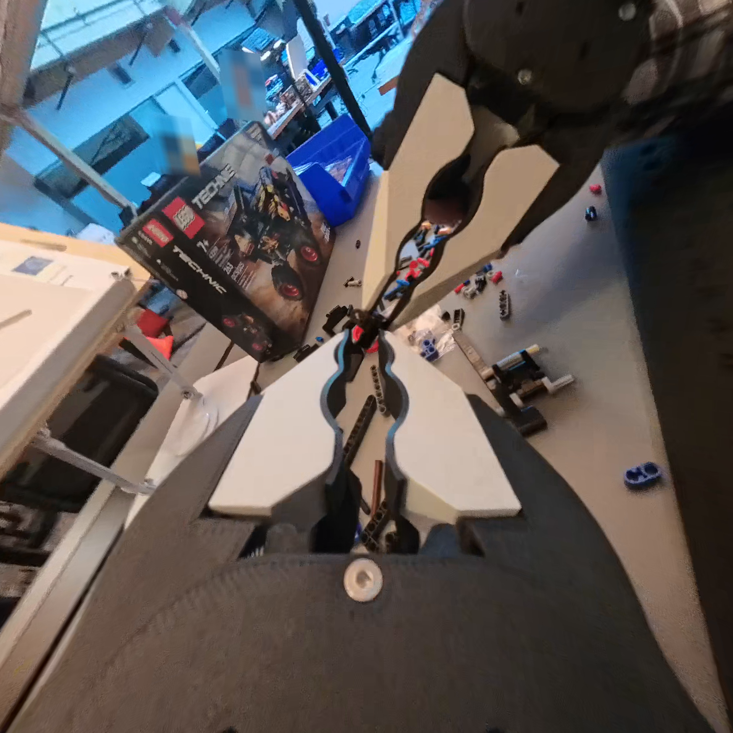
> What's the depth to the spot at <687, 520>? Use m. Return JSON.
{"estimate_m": 0.127}
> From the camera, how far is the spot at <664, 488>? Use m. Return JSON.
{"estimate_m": 0.143}
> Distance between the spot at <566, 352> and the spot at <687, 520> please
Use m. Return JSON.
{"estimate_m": 0.106}
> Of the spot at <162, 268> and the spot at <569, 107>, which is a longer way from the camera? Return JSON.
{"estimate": "spot at <162, 268>"}
